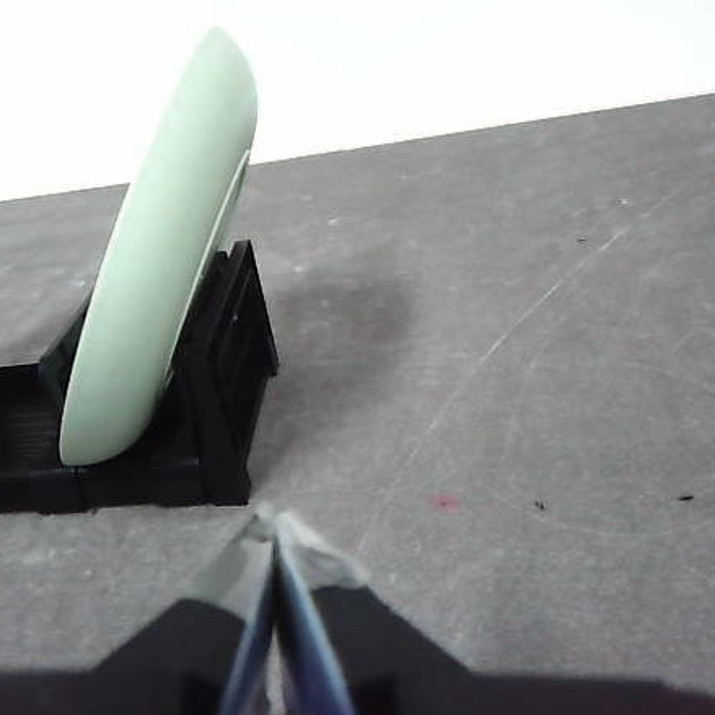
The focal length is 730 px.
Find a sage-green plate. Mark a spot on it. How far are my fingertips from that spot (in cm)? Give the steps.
Where the fingertips would meet: at (276, 530), depth ≈ 13.4 cm
Sage-green plate: at (183, 196), depth ≈ 24.6 cm
Ahead = object depth - fingertip depth = 24.6 - 13.4 = 11.2 cm
Right of the fingertips ≈ -3.1 cm
Down from the fingertips ≈ -9.0 cm
Total distance = √(ahead² + right² + down²) = √(11.2² + (-3.1)² + (-9.0)²) = 14.7 cm
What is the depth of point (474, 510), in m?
0.29
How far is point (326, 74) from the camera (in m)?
0.70
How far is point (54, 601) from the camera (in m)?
0.30
